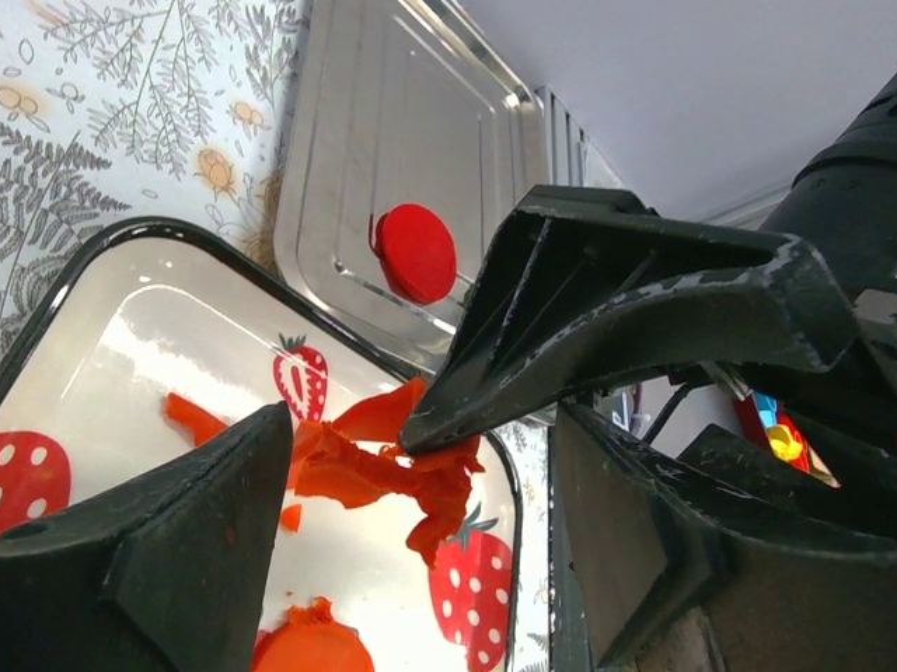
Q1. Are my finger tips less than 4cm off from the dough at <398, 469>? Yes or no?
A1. yes

